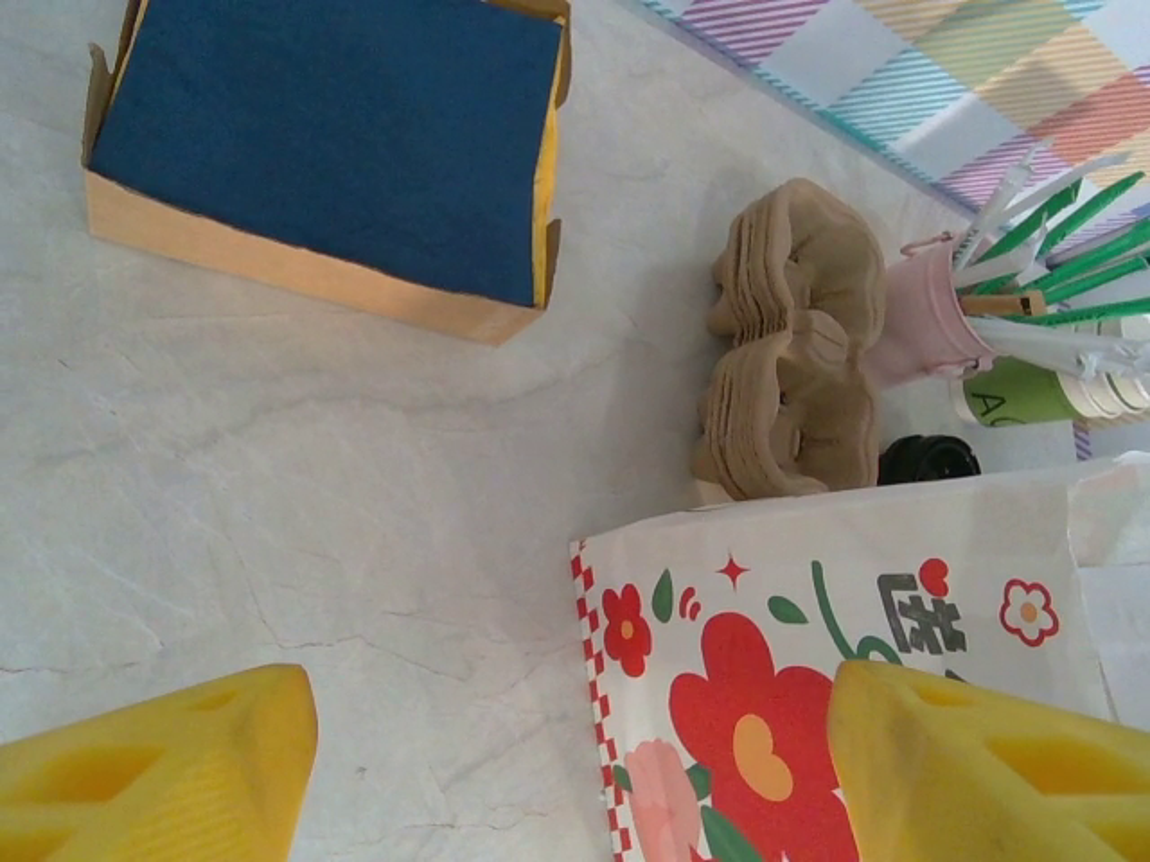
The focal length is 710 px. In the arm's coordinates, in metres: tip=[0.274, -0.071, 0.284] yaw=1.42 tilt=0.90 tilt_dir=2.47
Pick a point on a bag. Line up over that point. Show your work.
Bag: at (809, 649)
Going straight down, the gripper lands at: (246, 664)
Error right in the picture ≈ 0.166 m
Error up in the picture ≈ 0.004 m
Picture right, in the arm's axes = (cos(yaw), sin(yaw)) = (cos(1.42), sin(1.42)) = (0.150, 0.989)
Picture up, in the arm's axes = (-sin(yaw), cos(yaw)) = (-0.989, 0.150)
Move = error right × picture right + error up × picture up = 0.166 × (0.150, 0.989) + 0.004 × (-0.989, 0.150) = (0.021, 0.165) m
Target = tip + move = (0.274, -0.071) + (0.021, 0.165) = (0.295, 0.094) m
Length of the move = √(0.021² + 0.165²) = 0.166 m
Lined up before the move (within 0.02 m)? 0.166 ≥ 0.02, so no
